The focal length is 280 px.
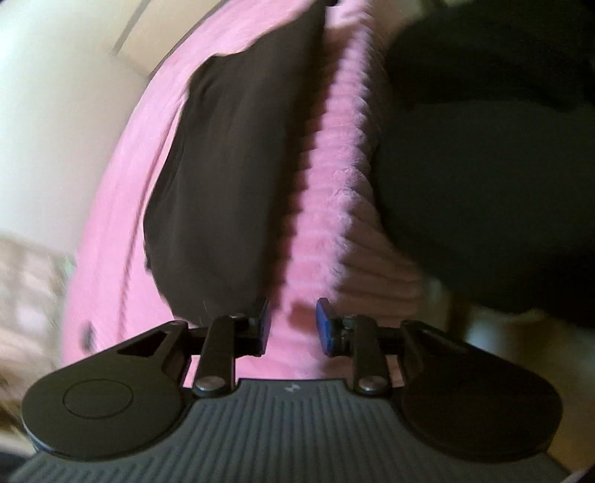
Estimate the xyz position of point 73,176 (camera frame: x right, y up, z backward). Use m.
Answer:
(-1.092, 0.323, -1.014)

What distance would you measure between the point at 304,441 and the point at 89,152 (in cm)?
153.9

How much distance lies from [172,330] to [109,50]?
5.885ft

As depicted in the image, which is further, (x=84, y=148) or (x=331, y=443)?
(x=84, y=148)

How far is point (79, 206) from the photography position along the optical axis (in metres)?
1.051

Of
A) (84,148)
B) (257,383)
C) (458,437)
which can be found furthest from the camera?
(84,148)

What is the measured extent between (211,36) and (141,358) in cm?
88.8

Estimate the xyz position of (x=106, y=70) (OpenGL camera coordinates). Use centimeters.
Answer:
(-104.9, 95.7, -105.1)

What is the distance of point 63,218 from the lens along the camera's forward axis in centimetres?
99.1

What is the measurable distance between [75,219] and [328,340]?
144.0 cm

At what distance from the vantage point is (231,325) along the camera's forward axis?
0.311 ft

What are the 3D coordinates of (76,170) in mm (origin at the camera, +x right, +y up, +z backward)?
(-1079, 356, -1025)

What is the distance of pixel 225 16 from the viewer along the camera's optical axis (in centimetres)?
66.4

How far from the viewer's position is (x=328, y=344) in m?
0.100

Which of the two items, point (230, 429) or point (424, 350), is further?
point (424, 350)

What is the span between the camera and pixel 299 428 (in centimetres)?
4.7

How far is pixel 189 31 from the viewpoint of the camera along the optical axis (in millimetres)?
1011

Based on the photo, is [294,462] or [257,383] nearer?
[294,462]

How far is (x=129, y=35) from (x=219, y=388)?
171.2cm

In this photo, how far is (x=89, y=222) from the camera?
1.078 m

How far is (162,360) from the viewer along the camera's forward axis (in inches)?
2.62

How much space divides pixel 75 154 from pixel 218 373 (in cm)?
150.7

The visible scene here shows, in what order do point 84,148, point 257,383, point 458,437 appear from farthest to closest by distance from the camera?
point 84,148 → point 257,383 → point 458,437
